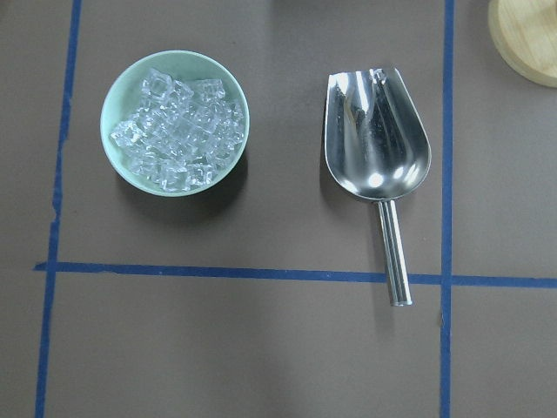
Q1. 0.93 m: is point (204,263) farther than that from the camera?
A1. No

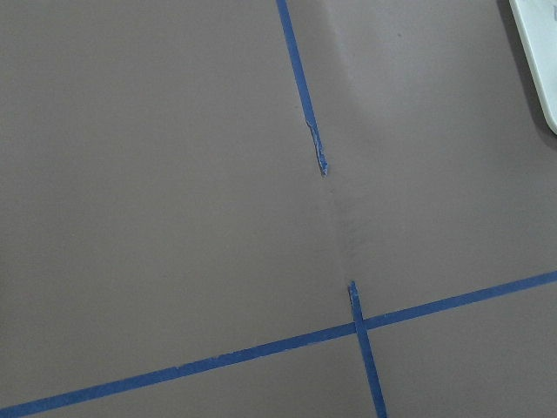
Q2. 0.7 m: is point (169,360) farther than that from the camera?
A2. No

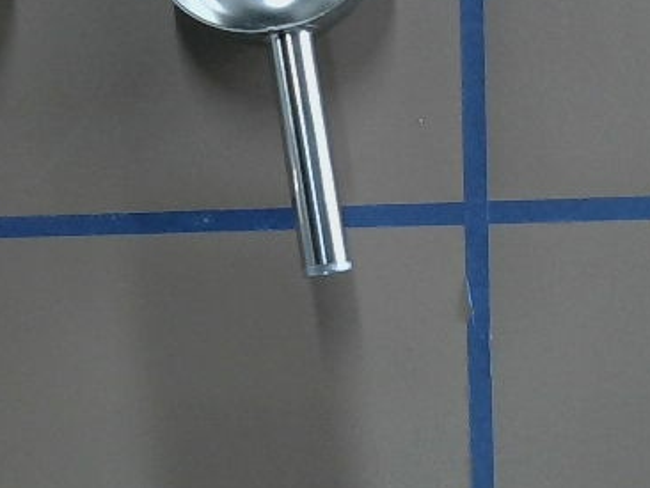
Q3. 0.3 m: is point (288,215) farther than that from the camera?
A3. Yes

